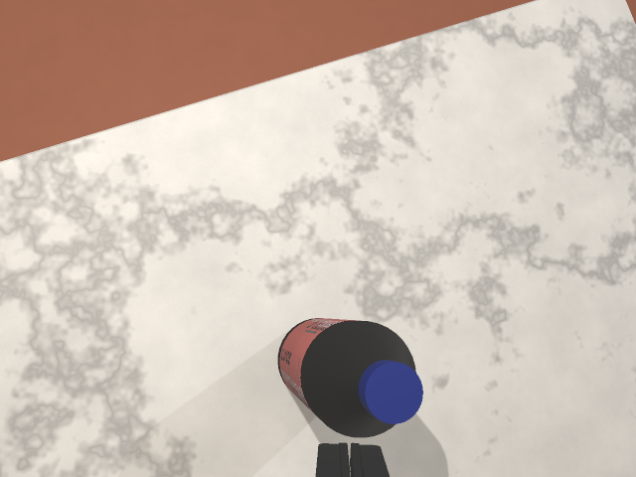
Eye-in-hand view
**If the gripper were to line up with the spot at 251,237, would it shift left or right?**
left

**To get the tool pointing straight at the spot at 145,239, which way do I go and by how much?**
149 mm to the left, then 1 mm up

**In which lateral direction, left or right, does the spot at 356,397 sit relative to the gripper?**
right

